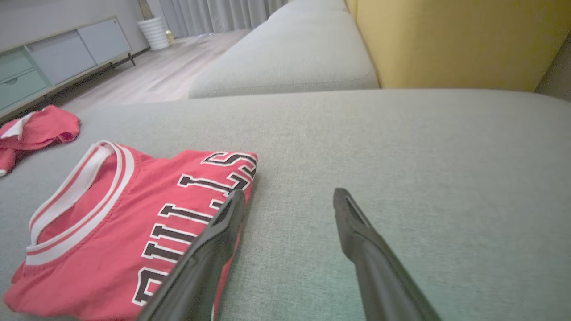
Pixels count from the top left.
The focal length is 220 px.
Distance from the point at (140, 187) to the point at (219, 138)?
a. 24.1 cm b. 12.8 cm
b. 12.8 cm
Is the point at (234, 102) more remote from the camera than the point at (184, 22)?
a. Yes b. No
b. No
Guess how far the point at (462, 136) is from the lens.
a. 44.4 cm b. 15.2 cm c. 8.9 cm d. 26.0 cm
d. 26.0 cm
distance from camera to the point at (219, 138)?
a. 14.9 cm b. 31.2 cm
b. 31.2 cm
Is the point at (456, 201) more than 30 cm from where the picture was taken?
a. No b. Yes
a. No
i need the depth for the point at (209, 178)
a. 81.2 cm b. 20.5 cm c. 40.8 cm d. 161.7 cm
b. 20.5 cm
Depth reading at the point at (140, 187)?
a. 21.4 cm b. 10.9 cm c. 41.9 cm
a. 21.4 cm
